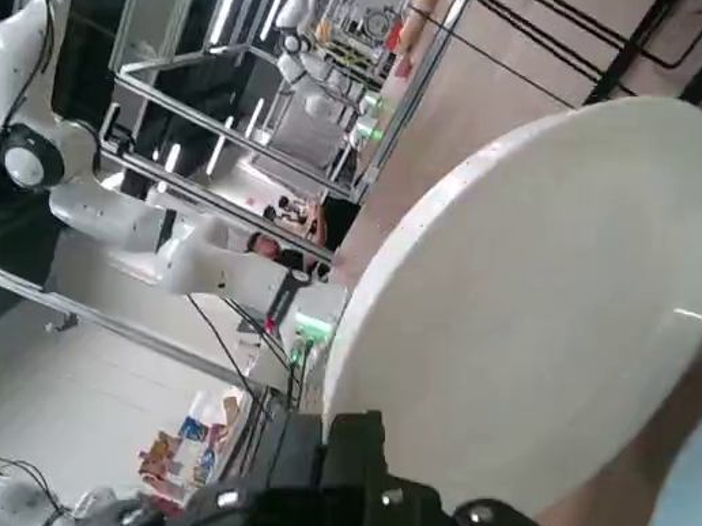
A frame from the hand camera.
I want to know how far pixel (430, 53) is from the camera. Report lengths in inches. 83.7 in
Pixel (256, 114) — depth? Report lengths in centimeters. 699.4 cm
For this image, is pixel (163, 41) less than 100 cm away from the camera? No
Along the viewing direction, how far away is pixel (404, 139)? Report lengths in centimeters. 156.4 cm
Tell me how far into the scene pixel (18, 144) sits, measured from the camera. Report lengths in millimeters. 949 mm
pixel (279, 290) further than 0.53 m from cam Yes
